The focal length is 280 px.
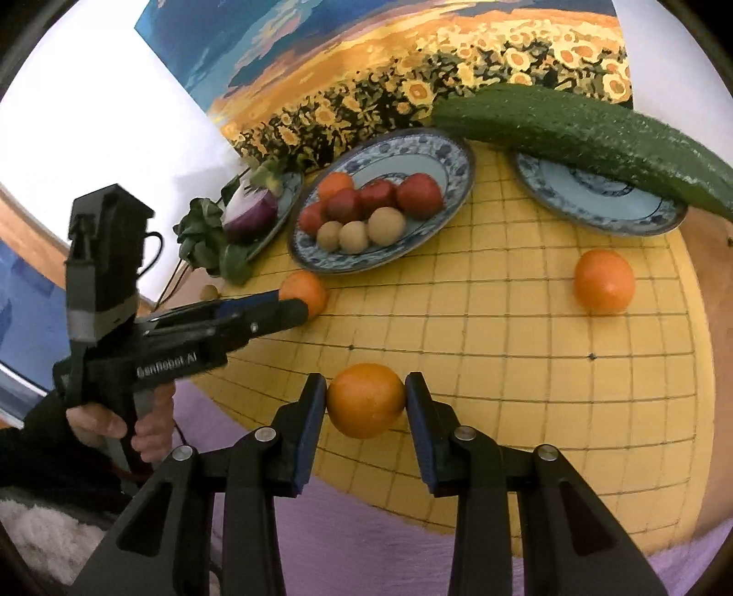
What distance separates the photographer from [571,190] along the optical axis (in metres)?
0.14

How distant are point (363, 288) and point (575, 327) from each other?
0.14 m

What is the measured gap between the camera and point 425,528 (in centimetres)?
10.4

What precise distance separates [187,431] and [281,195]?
299mm

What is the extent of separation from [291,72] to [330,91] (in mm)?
52

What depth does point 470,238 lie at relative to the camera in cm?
17.2

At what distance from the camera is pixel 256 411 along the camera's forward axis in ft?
0.63

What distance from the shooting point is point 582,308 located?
0.381 ft

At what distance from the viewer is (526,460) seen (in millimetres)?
67

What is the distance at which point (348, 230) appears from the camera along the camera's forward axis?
19.4 cm

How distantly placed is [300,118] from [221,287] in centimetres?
22.8

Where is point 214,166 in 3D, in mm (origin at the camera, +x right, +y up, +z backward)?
(-263, 240, -387)

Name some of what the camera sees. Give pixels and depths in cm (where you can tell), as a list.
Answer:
- orange (308, 290): 19.1 cm
- small plate (596, 216): 12.4 cm
- cucumber (587, 133)

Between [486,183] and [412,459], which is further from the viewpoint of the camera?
[486,183]

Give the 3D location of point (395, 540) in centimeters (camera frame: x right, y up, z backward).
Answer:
(1.4, -11.3, -10.1)

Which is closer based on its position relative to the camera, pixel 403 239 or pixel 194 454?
pixel 194 454

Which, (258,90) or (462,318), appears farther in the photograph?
(258,90)

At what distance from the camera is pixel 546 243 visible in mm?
142
